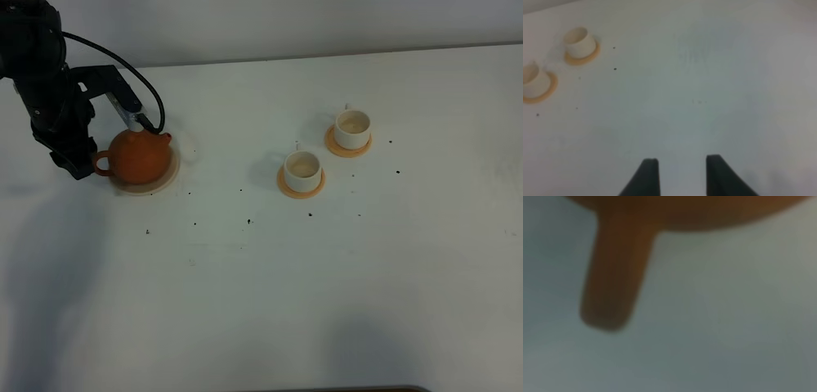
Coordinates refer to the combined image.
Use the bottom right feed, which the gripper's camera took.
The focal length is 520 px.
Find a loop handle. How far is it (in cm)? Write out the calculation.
Location: (615, 281)
Edge pixels: (589, 266), (643, 277)
Apparent span = sqrt((643 - 589)**2 + (277 - 266)**2) = 55 px
True span ~ 1.8 cm
Distance = focal length * true span / apparent span = 520 * 1.8 / 55 = 17.0 cm
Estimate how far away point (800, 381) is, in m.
0.19
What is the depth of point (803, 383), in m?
0.19
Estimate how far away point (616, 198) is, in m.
0.15
